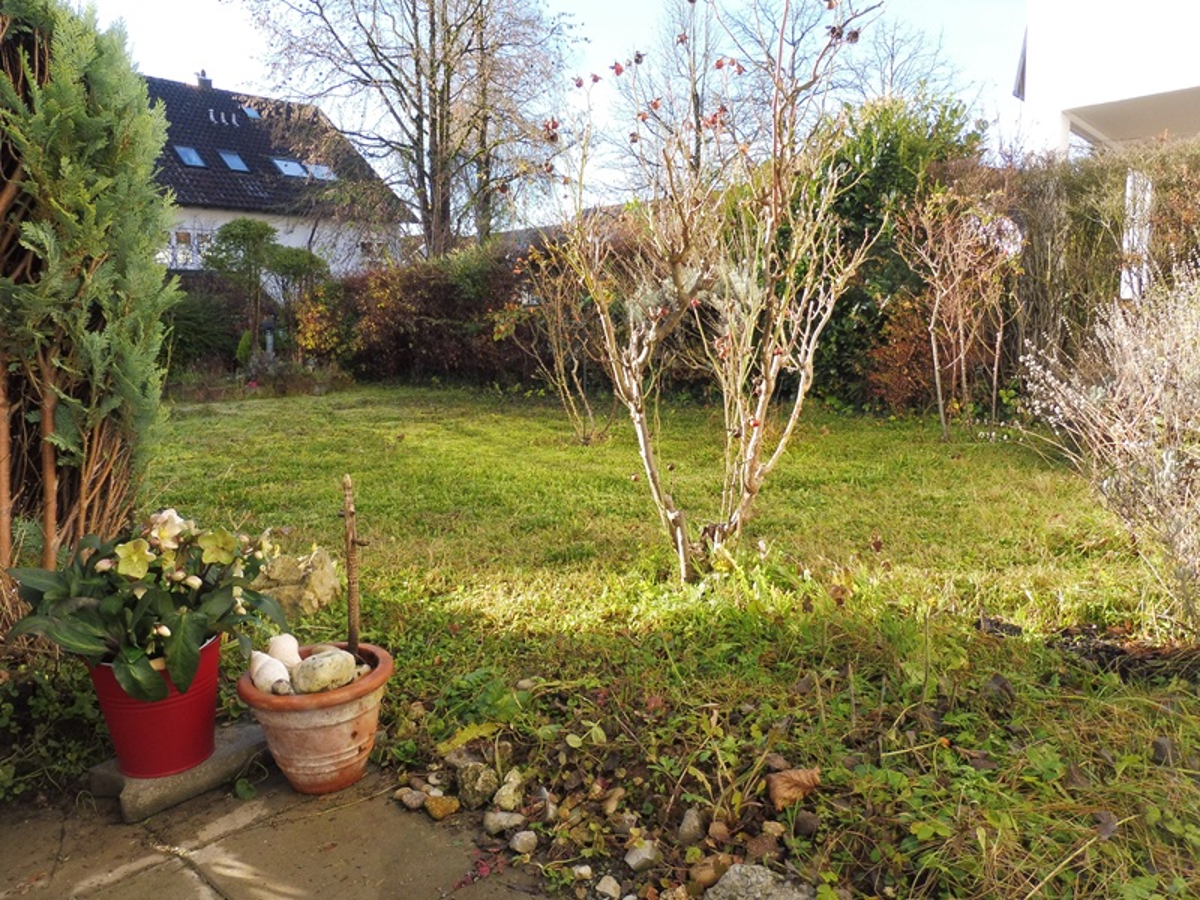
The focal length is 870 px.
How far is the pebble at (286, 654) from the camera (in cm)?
162.5
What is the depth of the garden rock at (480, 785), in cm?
153.0
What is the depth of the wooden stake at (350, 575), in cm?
163.8
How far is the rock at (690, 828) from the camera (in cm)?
142.5
